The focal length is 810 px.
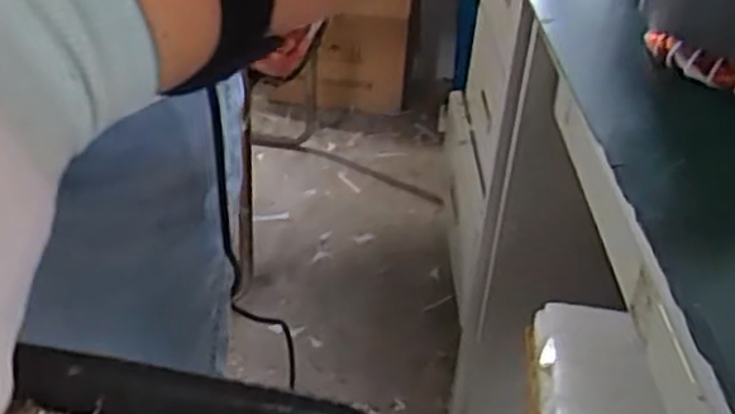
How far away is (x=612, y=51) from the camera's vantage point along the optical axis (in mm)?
785

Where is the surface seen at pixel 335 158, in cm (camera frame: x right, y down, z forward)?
(-7.5, -11.3, 187.9)

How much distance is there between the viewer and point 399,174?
6.523 ft

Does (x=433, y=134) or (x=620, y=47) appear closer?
(x=620, y=47)

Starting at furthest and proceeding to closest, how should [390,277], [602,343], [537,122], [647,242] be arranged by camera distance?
[390,277]
[537,122]
[602,343]
[647,242]

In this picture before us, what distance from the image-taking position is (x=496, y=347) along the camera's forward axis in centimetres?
97.4

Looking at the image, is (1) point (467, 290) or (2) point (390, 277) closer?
(1) point (467, 290)

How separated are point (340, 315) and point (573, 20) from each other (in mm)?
788

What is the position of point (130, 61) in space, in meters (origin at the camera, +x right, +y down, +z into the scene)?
(-0.062, -0.038, 0.204)

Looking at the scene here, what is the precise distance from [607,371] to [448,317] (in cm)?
78.8

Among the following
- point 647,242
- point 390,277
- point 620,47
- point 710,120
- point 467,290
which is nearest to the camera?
point 647,242

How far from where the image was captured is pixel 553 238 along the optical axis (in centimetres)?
81.0

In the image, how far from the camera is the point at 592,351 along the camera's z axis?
717 mm

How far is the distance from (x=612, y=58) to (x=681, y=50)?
0.20m

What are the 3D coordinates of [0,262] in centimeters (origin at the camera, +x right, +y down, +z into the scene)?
(-7.3, 1.1, 15.7)

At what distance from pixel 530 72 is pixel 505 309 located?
0.894 ft

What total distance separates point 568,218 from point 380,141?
1.27m

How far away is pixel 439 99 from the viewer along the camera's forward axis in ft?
6.97

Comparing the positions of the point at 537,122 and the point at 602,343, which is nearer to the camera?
the point at 602,343

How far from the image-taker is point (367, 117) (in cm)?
205.3

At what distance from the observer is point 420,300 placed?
4.949 ft

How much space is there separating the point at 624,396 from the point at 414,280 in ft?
3.00

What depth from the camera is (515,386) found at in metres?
0.92
